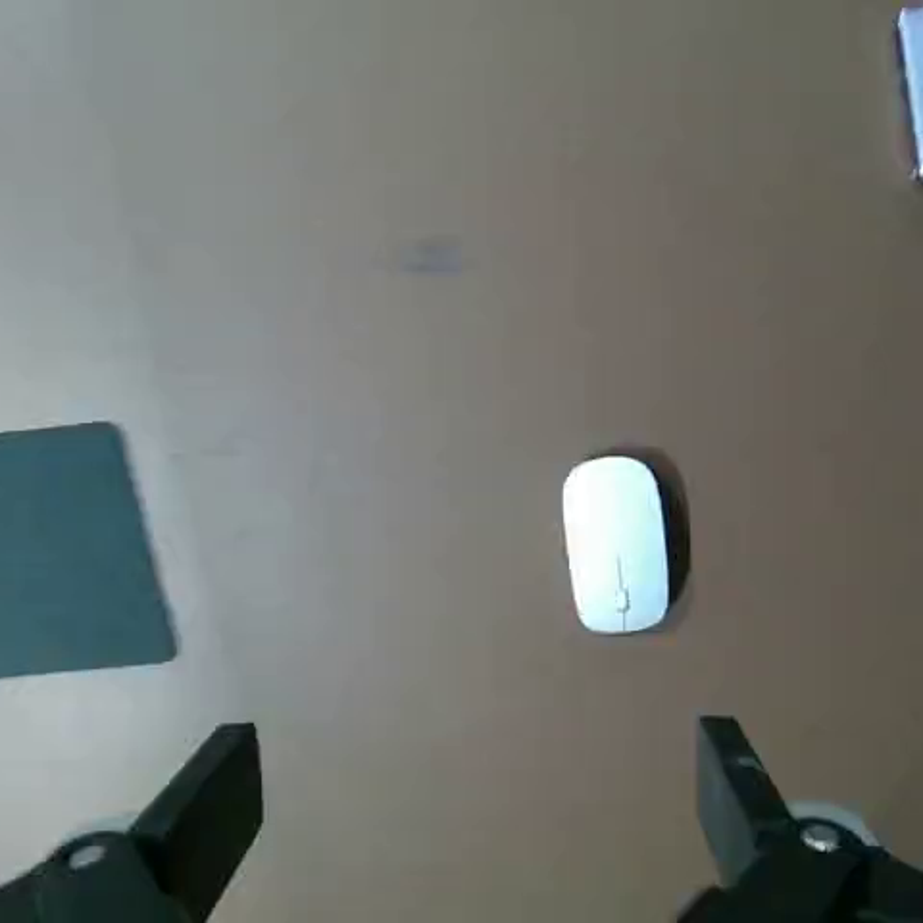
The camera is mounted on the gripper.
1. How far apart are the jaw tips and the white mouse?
30.0 cm.
